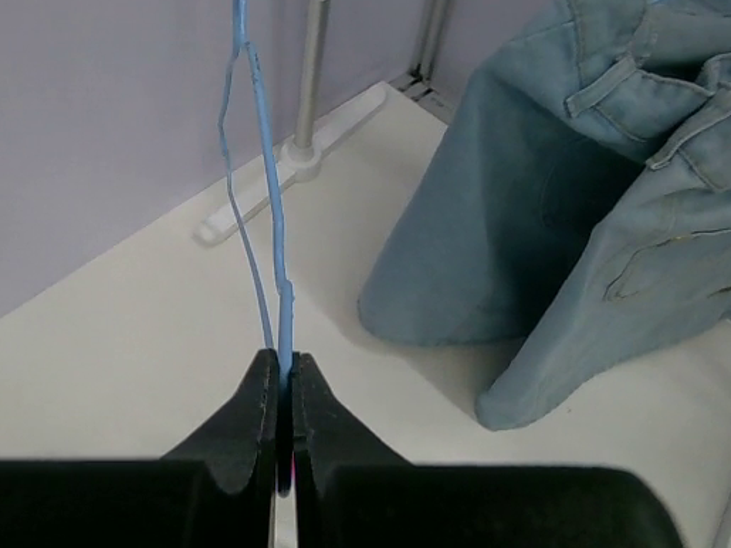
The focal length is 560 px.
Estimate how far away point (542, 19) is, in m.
0.32
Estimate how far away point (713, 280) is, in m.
0.52
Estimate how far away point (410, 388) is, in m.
0.61
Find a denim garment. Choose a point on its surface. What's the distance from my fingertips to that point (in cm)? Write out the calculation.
Where the fingertips would meet: pixel (290, 368), depth ≈ 14.9 cm
Denim garment: pixel (565, 114), depth ≈ 33.6 cm
Ahead = object depth - fingertip depth = 33.6 - 14.9 = 18.7 cm
Right of the fingertips ≈ 16.6 cm
Down from the fingertips ≈ -13.1 cm
Total distance = √(ahead² + right² + down²) = √(18.7² + 16.6² + (-13.1)²) = 28.2 cm
